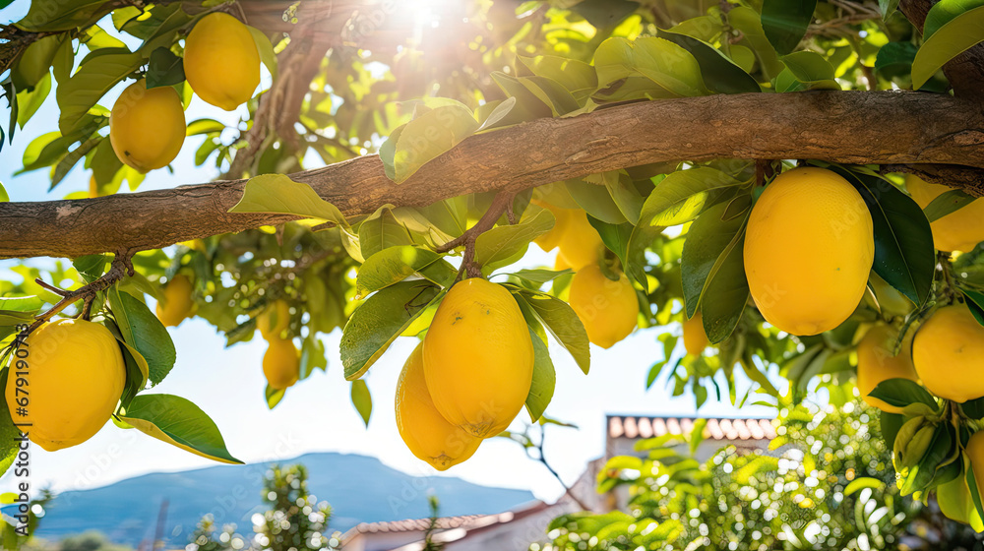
1. I want to know how far the ripe lemon at pixel (809, 250) is from the camera.
a: 37.4 cm
b: 81.6 cm
a: 37.4 cm
2. Distance from the glossy green leaf at pixel (178, 425) to the ripe lemon at pixel (809, 250)?
a: 37.1 cm
b: 66.1 cm
a: 37.1 cm
3. How far back from the glossy green leaf at pixel (178, 425) is the surface at (229, 63) along the optical axis?
a: 17.1 cm
b: 4.6 cm
c: 8.9 cm
a: 17.1 cm
4. Is the green leaf at pixel (897, 235) nearer the camera than the surface at (803, 233) is?
a: Yes
b: No
b: No
5. From the green leaf at pixel (897, 235), how far is the surface at (860, 122)?
a: 8.5 cm
b: 4.1 cm
a: 8.5 cm
